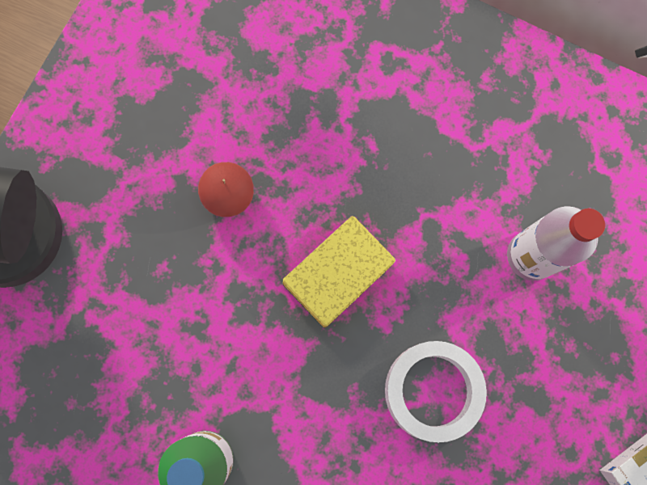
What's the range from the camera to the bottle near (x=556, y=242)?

About 76.7 centimeters.

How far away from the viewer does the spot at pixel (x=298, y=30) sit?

93.6 centimeters, roughly.

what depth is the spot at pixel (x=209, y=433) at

The depth is 79.9 centimeters.

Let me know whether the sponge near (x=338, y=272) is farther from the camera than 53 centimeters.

yes

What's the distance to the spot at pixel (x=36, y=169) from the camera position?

It's roughly 88.5 centimeters from the lens.

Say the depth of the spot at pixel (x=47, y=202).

I'd estimate 84.4 centimeters.

